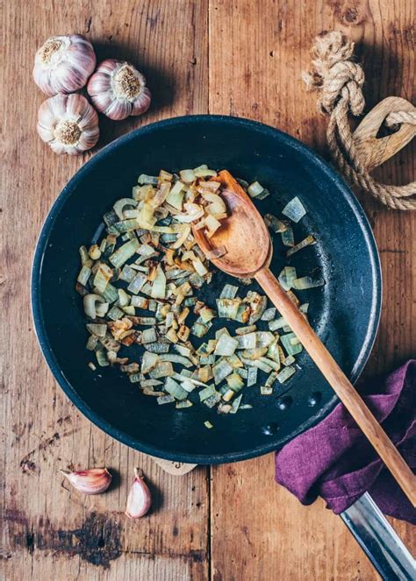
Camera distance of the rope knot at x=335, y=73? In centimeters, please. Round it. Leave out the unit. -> 79
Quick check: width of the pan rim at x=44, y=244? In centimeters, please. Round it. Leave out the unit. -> 26
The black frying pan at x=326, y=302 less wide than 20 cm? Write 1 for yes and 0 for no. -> 0
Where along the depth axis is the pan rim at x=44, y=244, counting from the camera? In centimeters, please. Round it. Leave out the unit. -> 75
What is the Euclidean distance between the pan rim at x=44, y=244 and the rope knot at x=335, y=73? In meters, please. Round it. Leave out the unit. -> 0.26
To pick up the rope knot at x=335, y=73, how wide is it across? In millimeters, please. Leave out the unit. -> 45
